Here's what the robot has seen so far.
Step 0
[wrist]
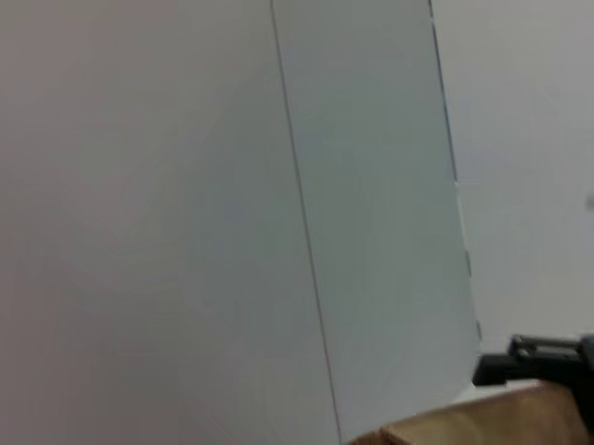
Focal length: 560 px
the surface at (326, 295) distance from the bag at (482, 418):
37.6 centimeters
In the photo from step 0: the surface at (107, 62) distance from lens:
45.2 centimeters
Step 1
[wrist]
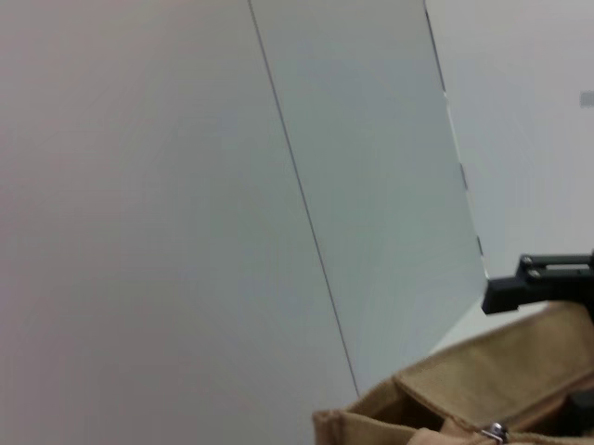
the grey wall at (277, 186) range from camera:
57.2 centimeters
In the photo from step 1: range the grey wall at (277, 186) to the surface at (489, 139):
43.2 centimeters
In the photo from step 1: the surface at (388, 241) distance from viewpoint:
72.1 centimeters
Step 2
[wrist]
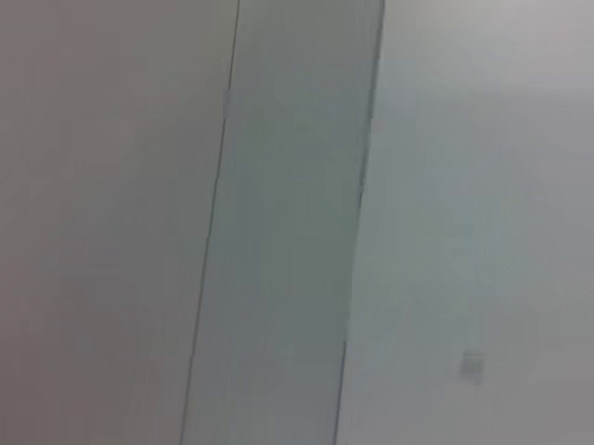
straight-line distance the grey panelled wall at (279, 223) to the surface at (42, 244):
33.6 centimeters
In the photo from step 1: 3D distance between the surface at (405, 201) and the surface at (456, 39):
26.7 centimeters
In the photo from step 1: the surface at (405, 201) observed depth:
76.3 centimeters
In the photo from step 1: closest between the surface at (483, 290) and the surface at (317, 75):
The surface at (317, 75)
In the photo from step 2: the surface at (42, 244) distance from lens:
40.8 centimeters
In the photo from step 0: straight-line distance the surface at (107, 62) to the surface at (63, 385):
24.9 centimeters
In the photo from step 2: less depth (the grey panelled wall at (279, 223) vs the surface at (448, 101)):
The grey panelled wall at (279, 223)
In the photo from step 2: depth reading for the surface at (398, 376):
86.2 centimeters
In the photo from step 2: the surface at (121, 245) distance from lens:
47.4 centimeters
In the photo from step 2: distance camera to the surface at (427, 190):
86.4 centimeters
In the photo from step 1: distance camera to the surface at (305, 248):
59.5 centimeters
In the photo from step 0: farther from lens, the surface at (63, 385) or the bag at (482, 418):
The surface at (63, 385)
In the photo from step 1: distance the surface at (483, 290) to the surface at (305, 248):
44.2 centimeters
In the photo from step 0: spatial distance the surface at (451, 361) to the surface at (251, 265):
44.0 centimeters
